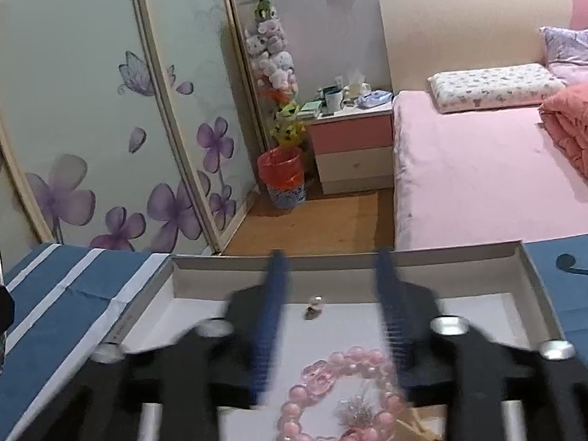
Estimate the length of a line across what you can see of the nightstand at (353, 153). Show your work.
Actual size ≈ 47.2 cm
Edge pixels: (347, 106), (358, 190)
Size in the image = √((358 − 347)² + (190 − 106)²) = 85 px
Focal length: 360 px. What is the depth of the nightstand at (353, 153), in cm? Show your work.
Depth = focal length × actual size / size in the image = 360 × 47.2 / 85 = 199.9 cm
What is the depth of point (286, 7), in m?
2.026
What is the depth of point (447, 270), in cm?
27.7
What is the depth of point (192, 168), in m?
1.554
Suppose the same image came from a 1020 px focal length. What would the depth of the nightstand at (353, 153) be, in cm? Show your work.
Depth = focal length × actual size / size in the image = 1020 × 47.2 / 85 = 566.4 cm
